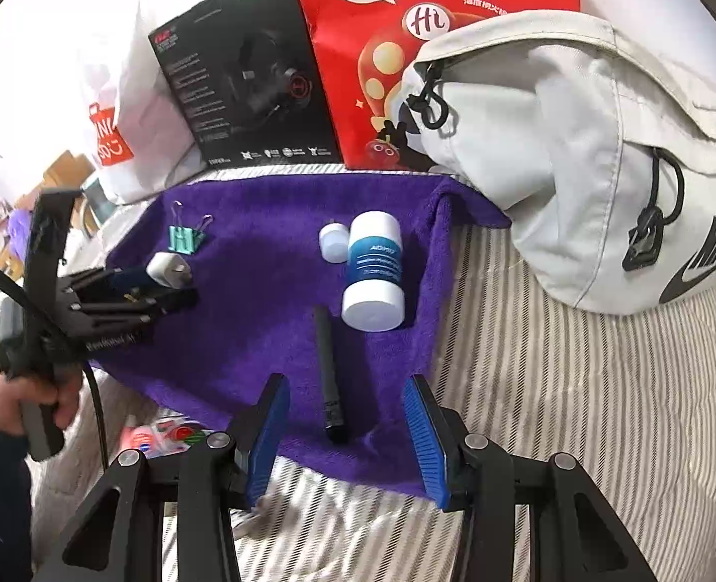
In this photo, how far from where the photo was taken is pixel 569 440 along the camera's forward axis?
0.13 m

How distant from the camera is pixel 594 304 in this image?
0.16 m

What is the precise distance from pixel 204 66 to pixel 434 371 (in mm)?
380

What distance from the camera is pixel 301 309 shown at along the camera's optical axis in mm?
213

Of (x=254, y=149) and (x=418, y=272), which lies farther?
(x=254, y=149)

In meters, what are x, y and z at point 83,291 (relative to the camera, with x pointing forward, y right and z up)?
(0.179, -0.225, 0.002)

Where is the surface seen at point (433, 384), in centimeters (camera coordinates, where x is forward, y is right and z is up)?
(17.2, 4.4, -5.4)

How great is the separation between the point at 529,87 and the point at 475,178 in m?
0.07

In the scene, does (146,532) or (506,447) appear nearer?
(146,532)

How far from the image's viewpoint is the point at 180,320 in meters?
0.23

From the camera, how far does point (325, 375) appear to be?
0.16m

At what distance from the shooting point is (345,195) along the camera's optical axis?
0.818 feet

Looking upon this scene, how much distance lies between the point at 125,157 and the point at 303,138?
257 mm

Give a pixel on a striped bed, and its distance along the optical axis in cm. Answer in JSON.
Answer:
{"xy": [567, 388], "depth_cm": 15.1}

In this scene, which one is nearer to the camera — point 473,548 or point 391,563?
point 473,548

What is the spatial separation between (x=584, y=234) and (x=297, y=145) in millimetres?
300

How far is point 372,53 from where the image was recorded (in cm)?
19.8

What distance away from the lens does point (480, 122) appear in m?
0.15
